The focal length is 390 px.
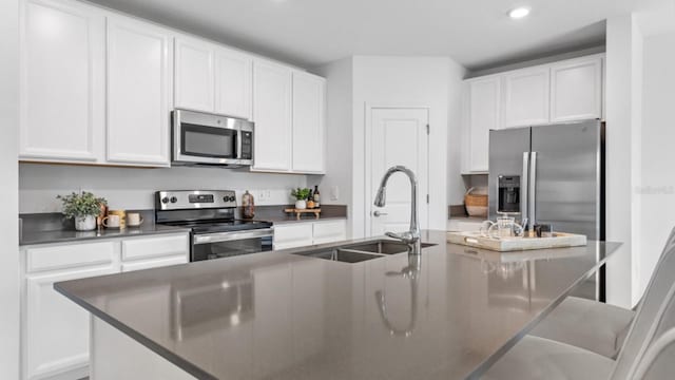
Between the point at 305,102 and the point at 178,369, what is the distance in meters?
3.51

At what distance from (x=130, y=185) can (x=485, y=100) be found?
137 inches

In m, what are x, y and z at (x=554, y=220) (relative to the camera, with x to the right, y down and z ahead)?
(1.82, 0.25, 3.30)

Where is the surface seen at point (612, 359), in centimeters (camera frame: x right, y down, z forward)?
(92, 57, 132)

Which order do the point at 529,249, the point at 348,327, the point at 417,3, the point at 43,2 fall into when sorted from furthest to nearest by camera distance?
the point at 417,3 > the point at 43,2 > the point at 529,249 > the point at 348,327

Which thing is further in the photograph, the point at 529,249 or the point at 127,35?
the point at 127,35

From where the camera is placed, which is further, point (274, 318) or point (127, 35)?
point (127, 35)

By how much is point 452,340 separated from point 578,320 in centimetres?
121

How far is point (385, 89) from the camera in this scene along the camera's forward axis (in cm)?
407

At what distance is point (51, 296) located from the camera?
2205 mm

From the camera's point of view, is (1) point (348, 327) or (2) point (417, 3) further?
(2) point (417, 3)

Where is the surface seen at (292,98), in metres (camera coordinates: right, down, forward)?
(-0.45, -0.91, 3.94)

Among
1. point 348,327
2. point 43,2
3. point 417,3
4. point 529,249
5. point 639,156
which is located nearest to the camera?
point 348,327

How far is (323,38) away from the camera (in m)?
3.64

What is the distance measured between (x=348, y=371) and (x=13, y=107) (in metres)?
2.39

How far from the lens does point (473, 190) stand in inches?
178

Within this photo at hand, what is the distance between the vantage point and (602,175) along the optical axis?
3.20 metres

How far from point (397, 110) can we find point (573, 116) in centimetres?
162

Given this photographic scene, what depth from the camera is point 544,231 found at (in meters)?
2.05

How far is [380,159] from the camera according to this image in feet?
13.4

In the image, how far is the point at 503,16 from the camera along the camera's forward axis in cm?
313

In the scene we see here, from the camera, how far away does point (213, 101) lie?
3248 mm

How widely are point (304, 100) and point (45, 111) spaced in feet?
7.38
